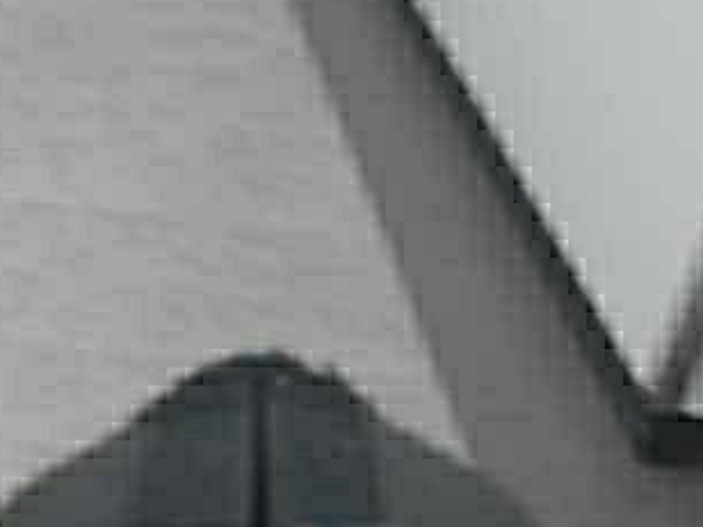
The picture puts the spot at column 361, row 204 at a depth of 2.58 m.
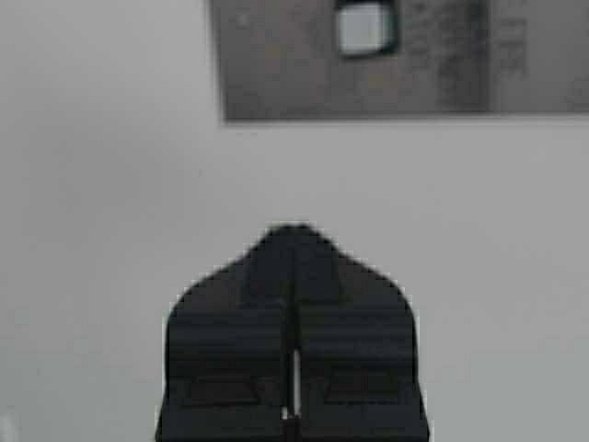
The picture puts the spot at column 40, row 165 at a depth of 0.37 m.
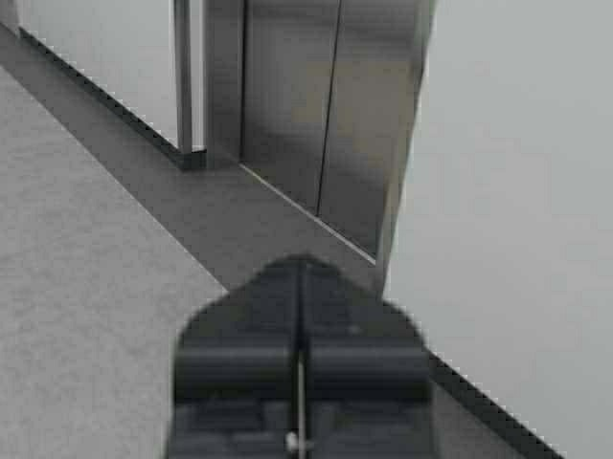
The picture puts the spot at column 578, row 181 at a depth of 1.21 m.
